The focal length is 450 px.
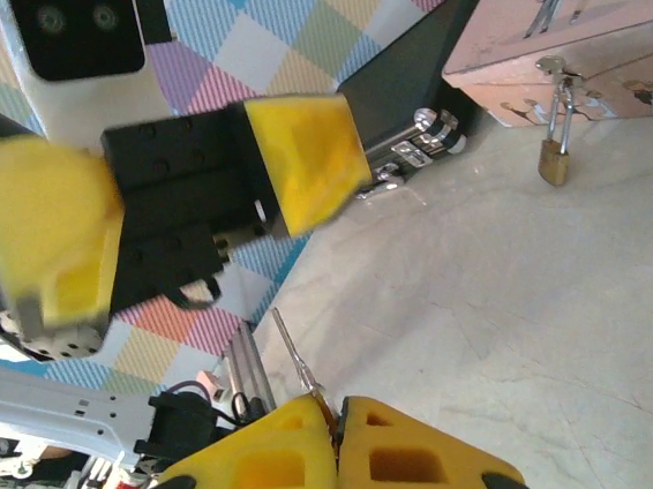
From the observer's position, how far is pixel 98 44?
0.170 m

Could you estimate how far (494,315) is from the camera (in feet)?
1.151

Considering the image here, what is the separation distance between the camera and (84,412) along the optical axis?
43.2cm

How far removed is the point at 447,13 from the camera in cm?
50.4

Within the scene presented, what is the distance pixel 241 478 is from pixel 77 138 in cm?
15.8

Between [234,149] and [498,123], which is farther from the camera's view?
[498,123]

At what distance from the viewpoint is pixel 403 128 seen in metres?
0.469

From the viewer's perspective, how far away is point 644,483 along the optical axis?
22.2 cm

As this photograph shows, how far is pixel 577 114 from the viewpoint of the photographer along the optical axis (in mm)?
355

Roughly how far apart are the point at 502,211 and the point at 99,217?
0.355 metres

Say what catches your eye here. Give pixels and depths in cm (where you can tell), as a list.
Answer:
- pink tin [613, 46]: 26.8 cm
- key [295, 361]

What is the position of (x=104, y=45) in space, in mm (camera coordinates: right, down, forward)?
(-83, -75, 171)

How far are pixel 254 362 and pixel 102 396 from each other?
26.9cm

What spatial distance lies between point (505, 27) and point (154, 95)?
0.294 metres

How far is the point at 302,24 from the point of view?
27.97 inches

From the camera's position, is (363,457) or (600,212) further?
(600,212)

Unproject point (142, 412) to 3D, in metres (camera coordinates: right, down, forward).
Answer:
(-0.188, 0.172, 0.458)

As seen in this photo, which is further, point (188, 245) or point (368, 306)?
point (368, 306)
